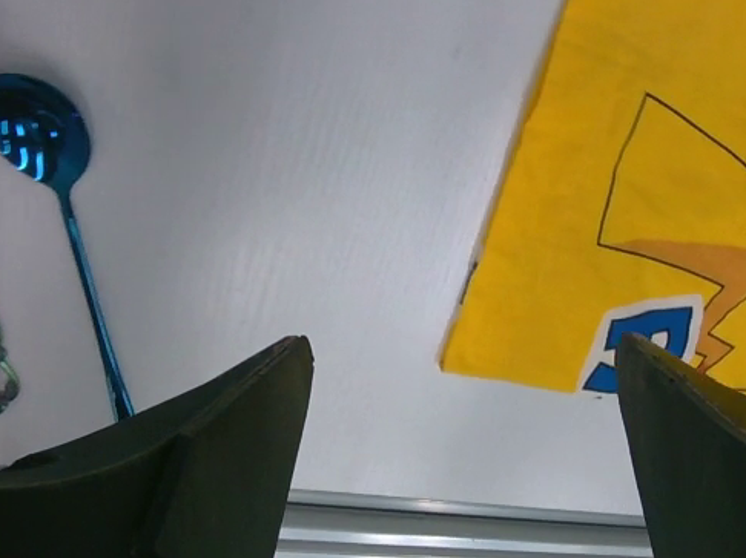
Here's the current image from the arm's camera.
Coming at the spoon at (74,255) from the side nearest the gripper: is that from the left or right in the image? right
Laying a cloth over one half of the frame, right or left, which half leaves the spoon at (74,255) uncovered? right
